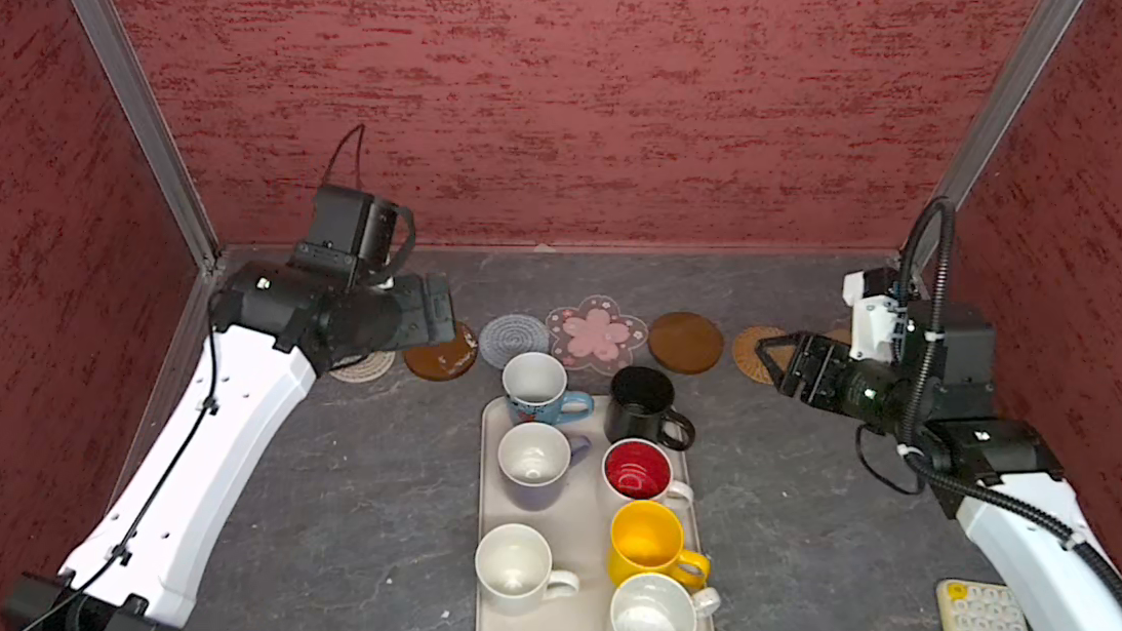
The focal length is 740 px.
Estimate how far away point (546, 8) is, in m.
0.937
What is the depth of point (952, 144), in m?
1.107
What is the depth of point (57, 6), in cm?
89.5
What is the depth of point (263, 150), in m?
1.121
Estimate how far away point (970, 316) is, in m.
0.598
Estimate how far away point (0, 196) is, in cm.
79.5
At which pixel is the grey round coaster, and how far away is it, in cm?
(504, 337), 111.6 cm
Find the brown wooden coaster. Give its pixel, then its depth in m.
(686, 343), 1.115 m
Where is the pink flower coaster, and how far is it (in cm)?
(595, 336), 112.7 cm
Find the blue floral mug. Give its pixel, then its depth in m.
(534, 382), 0.996 m
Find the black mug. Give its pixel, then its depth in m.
(640, 406), 0.997 m
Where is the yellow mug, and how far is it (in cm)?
(645, 538), 89.7 cm
